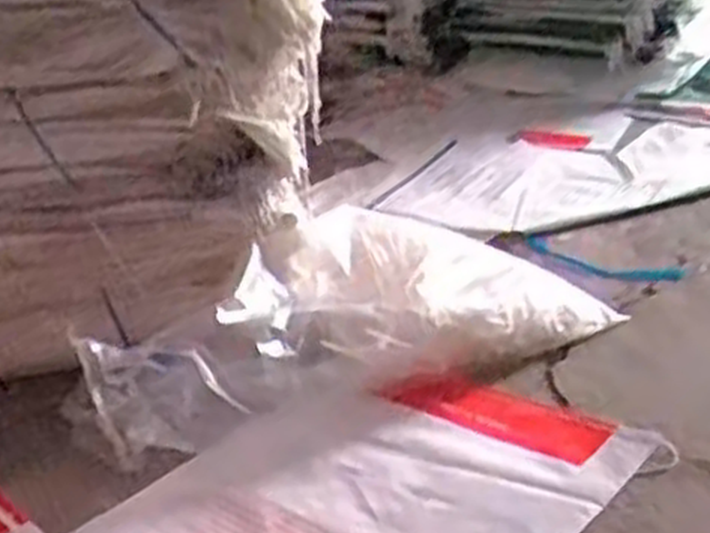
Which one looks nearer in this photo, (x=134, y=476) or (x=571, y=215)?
(x=134, y=476)

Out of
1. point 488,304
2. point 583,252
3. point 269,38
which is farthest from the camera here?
point 583,252

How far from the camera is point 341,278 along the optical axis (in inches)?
61.03

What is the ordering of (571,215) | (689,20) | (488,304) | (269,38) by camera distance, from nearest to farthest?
(269,38) < (488,304) < (571,215) < (689,20)

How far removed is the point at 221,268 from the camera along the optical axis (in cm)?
152.1

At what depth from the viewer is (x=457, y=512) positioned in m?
1.248

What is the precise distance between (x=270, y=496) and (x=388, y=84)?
1722mm

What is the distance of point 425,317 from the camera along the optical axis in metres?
1.485

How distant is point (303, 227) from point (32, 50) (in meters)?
0.467

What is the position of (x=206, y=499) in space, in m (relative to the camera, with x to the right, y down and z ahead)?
(-0.195, 0.305, 1.330)

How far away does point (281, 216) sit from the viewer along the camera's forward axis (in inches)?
61.08

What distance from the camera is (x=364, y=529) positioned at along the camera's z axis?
1.233 meters

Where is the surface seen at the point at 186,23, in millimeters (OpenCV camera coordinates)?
(-219, -316, 1360)

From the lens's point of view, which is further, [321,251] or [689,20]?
[689,20]

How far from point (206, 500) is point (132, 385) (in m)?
0.186

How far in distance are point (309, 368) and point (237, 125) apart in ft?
1.170

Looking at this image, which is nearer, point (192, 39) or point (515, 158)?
point (192, 39)

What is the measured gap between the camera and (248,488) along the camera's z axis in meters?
1.345

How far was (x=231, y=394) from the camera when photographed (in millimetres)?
1367

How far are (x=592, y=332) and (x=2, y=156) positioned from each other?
93.8cm

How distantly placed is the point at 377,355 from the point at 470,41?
163.9 centimetres

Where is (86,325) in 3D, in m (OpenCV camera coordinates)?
(-0.415, 0.091, 1.582)

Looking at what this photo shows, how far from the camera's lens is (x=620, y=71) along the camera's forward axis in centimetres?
254.1
